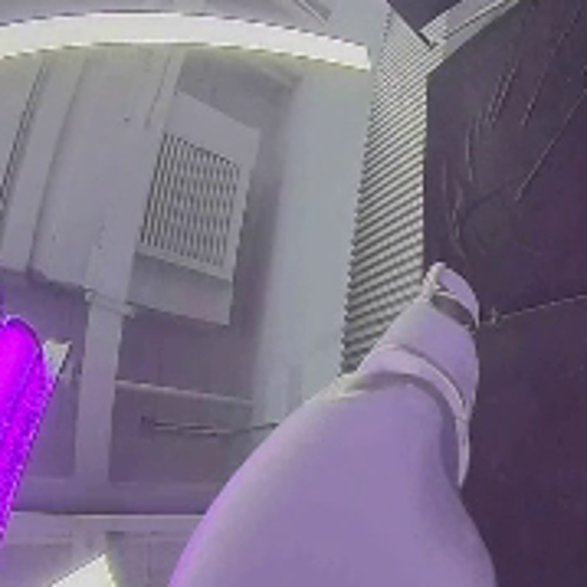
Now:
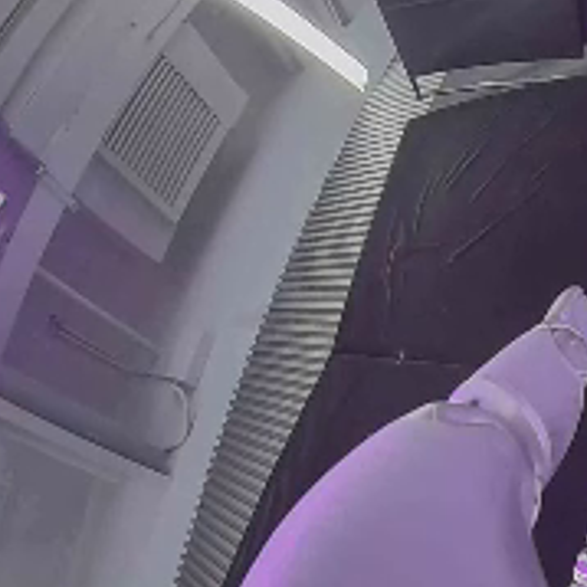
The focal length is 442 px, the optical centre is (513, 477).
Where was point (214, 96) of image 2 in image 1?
[227, 146]
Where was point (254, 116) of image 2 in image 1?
[271, 146]
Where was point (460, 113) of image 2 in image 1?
[479, 43]
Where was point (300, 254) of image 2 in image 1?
[360, 254]
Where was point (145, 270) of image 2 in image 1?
[217, 335]
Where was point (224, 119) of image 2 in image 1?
[244, 163]
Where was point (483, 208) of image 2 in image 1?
[538, 129]
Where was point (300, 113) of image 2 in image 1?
[314, 120]
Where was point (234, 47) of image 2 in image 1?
[229, 92]
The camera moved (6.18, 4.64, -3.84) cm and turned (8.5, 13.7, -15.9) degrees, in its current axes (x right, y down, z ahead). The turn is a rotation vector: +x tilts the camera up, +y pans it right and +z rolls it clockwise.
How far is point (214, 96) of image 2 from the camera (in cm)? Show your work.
In image 1: (227, 146)
Lens distortion: too large to triangulate
Depth by eye ~ 141.8 cm
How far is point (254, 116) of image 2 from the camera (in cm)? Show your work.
In image 1: (271, 146)
Lens distortion: too large to triangulate
Depth by eye ~ 161.7 cm
